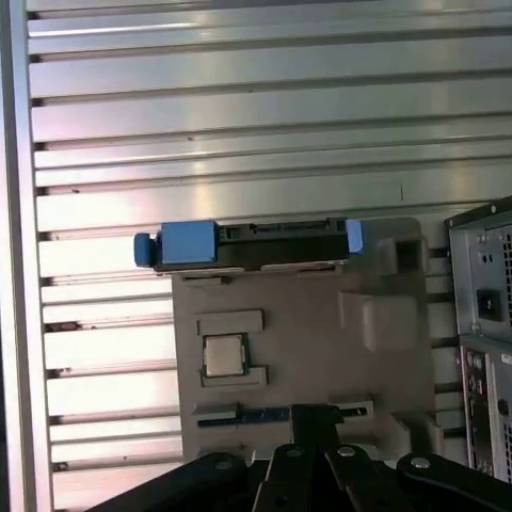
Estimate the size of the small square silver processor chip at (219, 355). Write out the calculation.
Actual size ≈ 3.3 cm
Edges: (203, 357), (244, 354)
Size in the image = √((244 - 203)² + (357 - 354)²) = 41 px
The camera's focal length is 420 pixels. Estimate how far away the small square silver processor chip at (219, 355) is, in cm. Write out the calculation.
Distance = focal length · actual size / size in the image = 420 · 3.3 / 41 = 33.8 cm
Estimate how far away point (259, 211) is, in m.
0.37
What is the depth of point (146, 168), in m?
0.37
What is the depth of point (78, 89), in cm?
37.4
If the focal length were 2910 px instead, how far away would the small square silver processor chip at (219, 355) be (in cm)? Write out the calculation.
Distance = focal length · actual size / size in the image = 2910 · 3.3 / 41 = 234.2 cm
